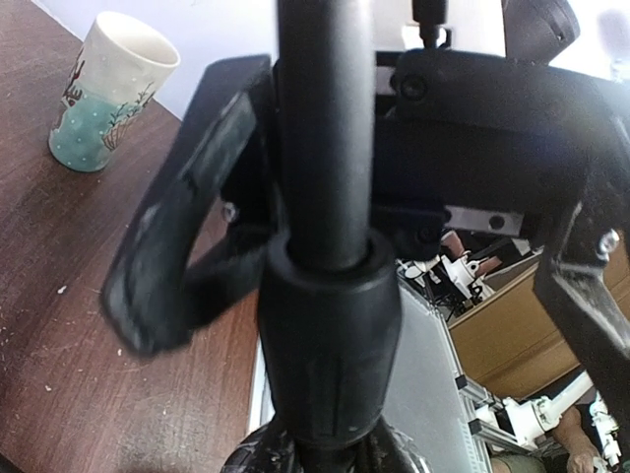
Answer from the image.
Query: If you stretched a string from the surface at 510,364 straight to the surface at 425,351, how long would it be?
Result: ~221.1 cm.
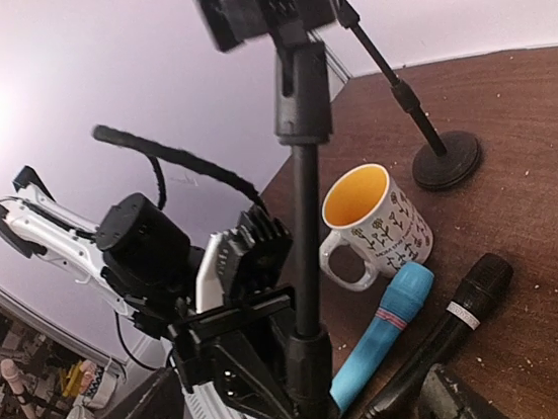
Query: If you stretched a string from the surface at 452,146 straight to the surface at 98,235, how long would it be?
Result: ~44.6 cm.
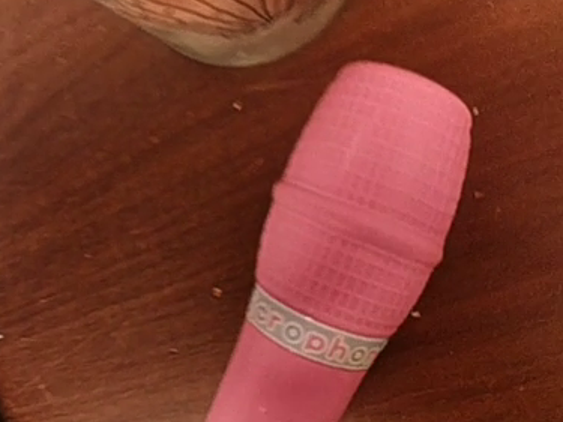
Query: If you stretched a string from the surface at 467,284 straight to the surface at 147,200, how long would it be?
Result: ~10.7 cm.
